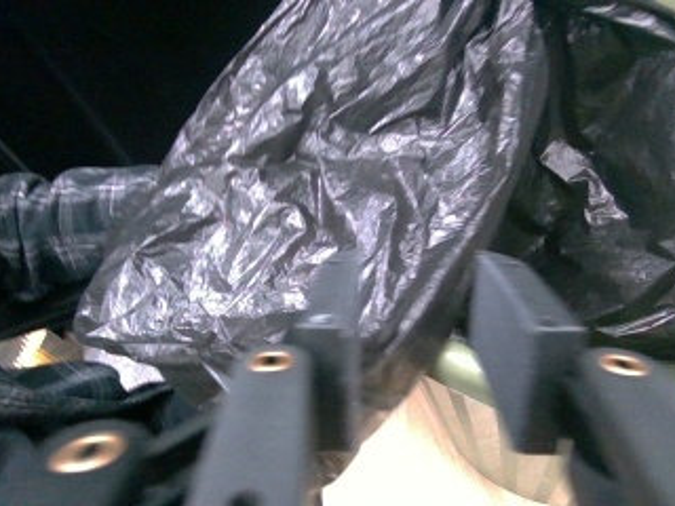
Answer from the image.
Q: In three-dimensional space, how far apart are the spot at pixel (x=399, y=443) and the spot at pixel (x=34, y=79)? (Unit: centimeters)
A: 120.7 cm
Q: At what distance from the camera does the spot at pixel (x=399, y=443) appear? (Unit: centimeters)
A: 29.3 cm
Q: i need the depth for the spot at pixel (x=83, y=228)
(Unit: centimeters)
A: 42.1 cm
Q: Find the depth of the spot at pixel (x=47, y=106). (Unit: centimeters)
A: 113.7 cm
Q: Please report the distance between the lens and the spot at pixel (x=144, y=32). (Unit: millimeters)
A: 1035 mm
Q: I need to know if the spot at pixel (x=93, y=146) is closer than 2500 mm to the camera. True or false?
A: true
